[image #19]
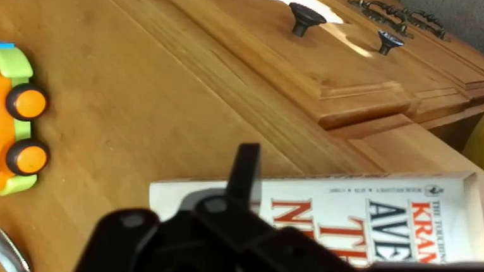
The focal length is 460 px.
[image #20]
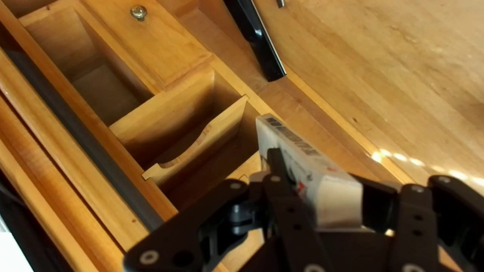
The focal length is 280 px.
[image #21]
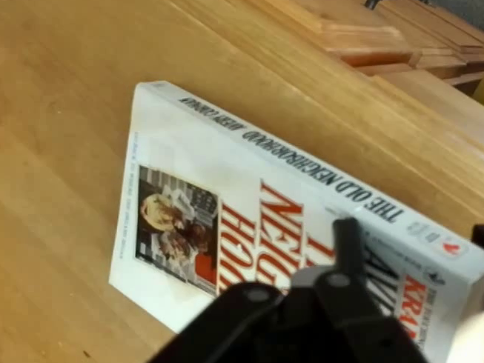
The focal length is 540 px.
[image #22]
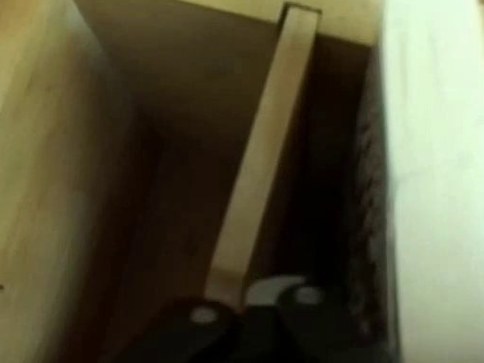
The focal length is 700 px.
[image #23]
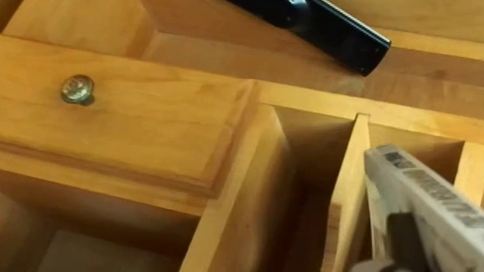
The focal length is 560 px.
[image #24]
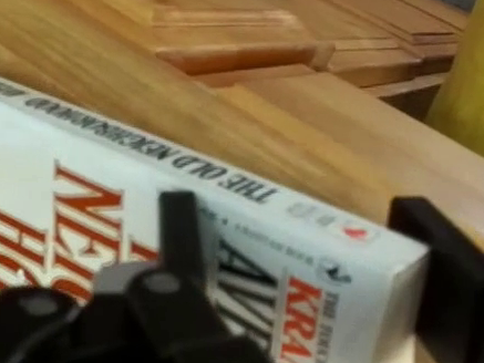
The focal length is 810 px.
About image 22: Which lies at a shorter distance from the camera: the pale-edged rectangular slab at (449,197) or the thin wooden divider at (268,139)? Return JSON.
{"result": "pale-edged rectangular slab"}
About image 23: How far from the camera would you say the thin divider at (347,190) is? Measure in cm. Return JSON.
{"result_cm": 34.1}
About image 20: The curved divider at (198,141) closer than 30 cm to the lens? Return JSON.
{"result": false}
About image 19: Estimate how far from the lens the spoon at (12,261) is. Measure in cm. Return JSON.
{"result_cm": 43.7}
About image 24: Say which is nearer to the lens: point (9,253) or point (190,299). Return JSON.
{"result": "point (190,299)"}
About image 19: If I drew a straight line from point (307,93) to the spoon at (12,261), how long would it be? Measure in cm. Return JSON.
{"result_cm": 31.7}
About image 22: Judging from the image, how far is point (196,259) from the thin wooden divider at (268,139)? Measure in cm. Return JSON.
{"result_cm": 14.4}
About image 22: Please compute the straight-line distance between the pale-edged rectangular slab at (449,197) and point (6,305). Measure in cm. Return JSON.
{"result_cm": 13.1}
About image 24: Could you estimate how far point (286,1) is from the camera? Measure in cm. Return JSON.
{"result_cm": 44.6}
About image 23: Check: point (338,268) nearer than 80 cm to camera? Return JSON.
{"result": true}
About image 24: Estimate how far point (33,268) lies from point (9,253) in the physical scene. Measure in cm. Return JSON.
{"result_cm": 0.8}
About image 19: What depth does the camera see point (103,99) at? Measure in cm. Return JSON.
{"result_cm": 33.2}
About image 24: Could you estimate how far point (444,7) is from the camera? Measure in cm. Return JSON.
{"result_cm": 77.8}
